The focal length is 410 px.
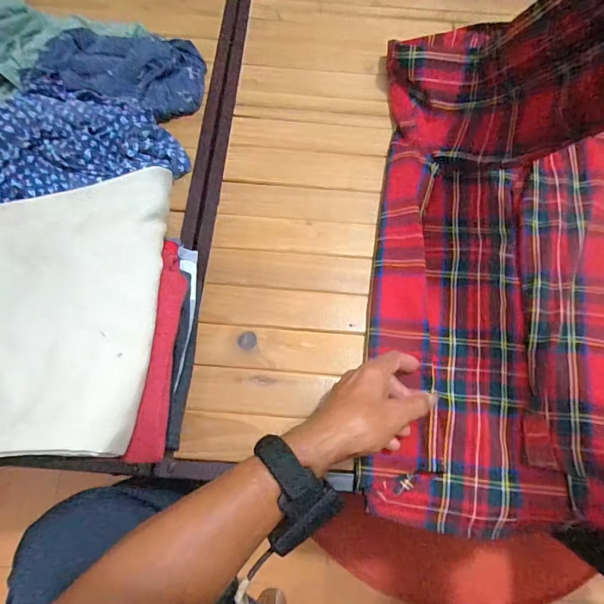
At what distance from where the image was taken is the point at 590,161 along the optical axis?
21.43 inches

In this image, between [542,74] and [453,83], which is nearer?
[542,74]

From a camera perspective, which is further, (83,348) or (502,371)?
(502,371)

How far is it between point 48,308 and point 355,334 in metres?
0.31

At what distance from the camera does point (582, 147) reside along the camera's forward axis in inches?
21.69

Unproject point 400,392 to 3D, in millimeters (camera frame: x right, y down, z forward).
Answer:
(104, 95, 437)

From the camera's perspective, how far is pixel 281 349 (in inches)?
18.71

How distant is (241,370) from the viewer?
1.528 ft

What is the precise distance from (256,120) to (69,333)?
1.302ft

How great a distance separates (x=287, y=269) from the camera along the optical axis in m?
0.51

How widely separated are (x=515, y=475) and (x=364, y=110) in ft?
1.66

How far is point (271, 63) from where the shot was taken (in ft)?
2.08

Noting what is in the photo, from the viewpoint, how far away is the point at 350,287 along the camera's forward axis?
0.51m

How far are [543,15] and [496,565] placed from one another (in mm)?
812

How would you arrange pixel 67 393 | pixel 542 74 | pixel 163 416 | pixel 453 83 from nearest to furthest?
pixel 67 393 < pixel 163 416 < pixel 542 74 < pixel 453 83

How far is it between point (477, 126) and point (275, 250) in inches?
12.14

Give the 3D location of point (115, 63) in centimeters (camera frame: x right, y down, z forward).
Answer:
(-26.5, -34.1, 59.2)

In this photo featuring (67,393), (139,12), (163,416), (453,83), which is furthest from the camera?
(139,12)

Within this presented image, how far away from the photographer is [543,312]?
0.48 metres

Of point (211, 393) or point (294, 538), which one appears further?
point (211, 393)

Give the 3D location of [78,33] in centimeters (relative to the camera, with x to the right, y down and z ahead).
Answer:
(-32.3, -38.7, 59.9)

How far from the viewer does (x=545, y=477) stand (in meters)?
0.42

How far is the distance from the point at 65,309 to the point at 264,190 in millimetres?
293
